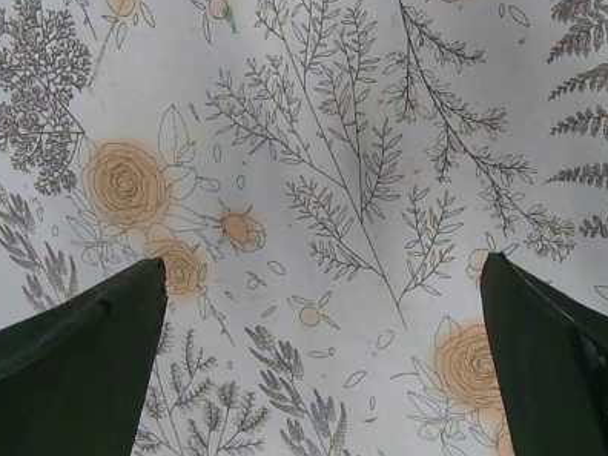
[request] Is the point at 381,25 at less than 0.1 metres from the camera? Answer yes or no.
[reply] No
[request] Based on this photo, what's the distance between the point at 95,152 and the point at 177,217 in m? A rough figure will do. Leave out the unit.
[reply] 0.05
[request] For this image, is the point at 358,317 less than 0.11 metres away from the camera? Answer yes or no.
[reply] No
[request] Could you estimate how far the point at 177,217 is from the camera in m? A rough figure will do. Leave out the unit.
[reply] 0.26
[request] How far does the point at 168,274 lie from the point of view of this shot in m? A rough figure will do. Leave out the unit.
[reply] 0.28
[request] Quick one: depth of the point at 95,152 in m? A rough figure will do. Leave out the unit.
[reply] 0.26
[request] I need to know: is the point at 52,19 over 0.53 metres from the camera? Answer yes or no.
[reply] No
